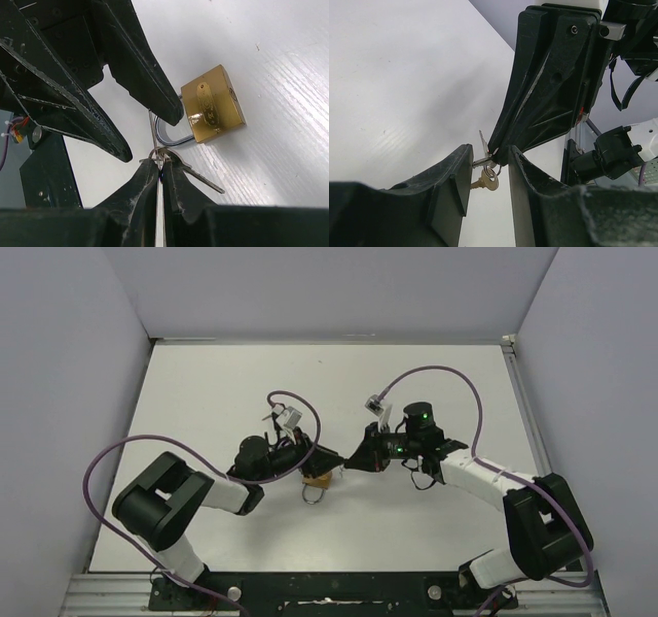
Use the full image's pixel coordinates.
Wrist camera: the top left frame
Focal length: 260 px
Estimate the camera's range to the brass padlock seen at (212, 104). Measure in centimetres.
24.8 centimetres
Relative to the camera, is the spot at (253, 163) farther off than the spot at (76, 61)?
yep
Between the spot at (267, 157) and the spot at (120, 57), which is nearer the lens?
the spot at (120, 57)
